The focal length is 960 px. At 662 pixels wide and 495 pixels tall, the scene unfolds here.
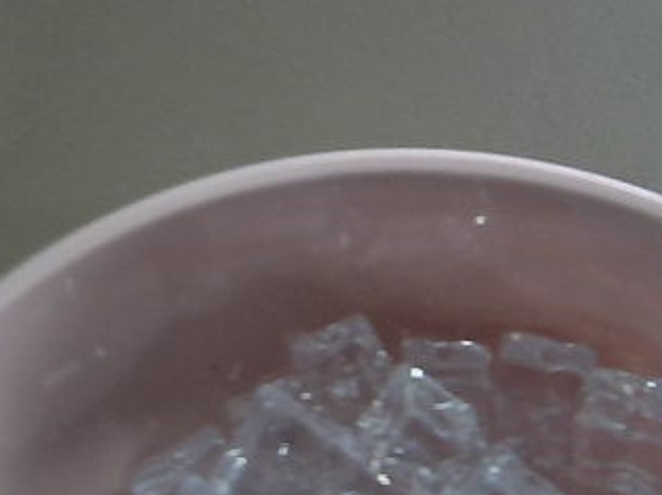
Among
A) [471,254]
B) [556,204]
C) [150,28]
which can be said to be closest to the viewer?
[556,204]

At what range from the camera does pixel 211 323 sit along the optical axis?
197 mm

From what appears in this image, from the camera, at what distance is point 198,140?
23.8cm

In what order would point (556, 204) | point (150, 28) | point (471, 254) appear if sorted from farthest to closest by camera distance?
point (150, 28) > point (471, 254) > point (556, 204)

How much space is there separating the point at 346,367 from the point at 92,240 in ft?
0.270

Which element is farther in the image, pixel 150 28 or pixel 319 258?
pixel 150 28

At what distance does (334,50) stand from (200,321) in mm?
82

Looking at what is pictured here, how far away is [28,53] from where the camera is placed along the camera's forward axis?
23.6 cm

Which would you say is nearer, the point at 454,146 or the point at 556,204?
the point at 556,204

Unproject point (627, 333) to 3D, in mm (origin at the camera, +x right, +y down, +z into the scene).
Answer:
(58, 17, 196)

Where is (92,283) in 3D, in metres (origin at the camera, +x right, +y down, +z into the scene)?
(-0.038, 0.006, 0.152)

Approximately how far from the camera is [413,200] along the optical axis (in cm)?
16.4

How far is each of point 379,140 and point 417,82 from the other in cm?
1.7

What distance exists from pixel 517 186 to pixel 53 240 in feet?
0.415

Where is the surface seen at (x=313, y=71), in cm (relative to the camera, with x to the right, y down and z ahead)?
(-0.4, -4.4, 23.9)

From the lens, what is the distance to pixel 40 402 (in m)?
0.184

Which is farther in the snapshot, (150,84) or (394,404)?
(150,84)

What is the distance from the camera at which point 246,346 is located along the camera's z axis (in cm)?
20.7

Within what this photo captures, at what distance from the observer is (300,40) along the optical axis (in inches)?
9.39

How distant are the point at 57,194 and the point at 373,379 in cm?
9.3

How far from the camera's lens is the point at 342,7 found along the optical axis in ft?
0.783

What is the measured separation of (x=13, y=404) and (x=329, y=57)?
11.5 cm

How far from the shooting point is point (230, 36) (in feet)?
0.781
